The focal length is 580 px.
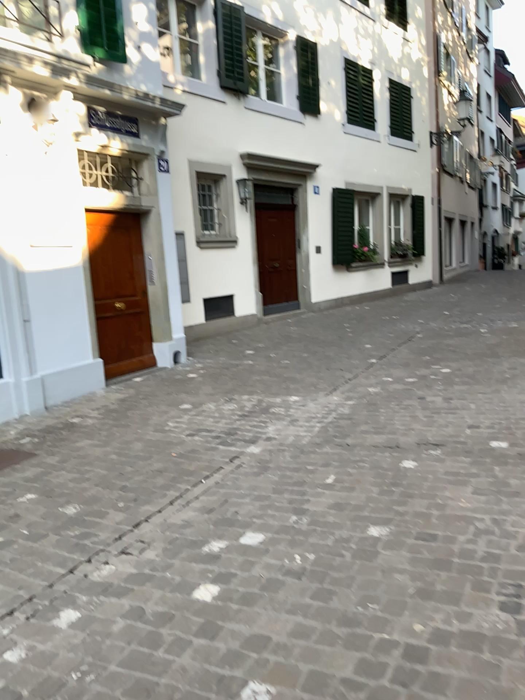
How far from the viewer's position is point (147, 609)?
2.18m

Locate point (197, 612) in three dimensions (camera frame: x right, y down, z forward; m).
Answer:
(-0.24, 0.99, 2.13)

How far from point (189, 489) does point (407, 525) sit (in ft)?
4.15

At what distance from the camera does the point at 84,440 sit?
427cm

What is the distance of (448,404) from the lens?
4477 millimetres

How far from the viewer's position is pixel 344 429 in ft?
13.6

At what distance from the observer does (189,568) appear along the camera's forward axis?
8.05ft

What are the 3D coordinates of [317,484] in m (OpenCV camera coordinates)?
(0.31, 0.78, 3.21)

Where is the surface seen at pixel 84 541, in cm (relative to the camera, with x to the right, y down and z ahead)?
(-84, 95, 278)

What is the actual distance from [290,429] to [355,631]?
2332 millimetres

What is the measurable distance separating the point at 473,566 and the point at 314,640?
2.37 feet

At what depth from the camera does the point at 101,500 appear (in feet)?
10.6

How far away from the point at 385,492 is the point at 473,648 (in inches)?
47.8

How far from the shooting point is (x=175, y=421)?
4613 mm

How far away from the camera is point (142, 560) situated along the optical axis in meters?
2.56

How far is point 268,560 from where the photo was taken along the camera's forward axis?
8.07ft

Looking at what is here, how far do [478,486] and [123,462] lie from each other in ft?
7.13
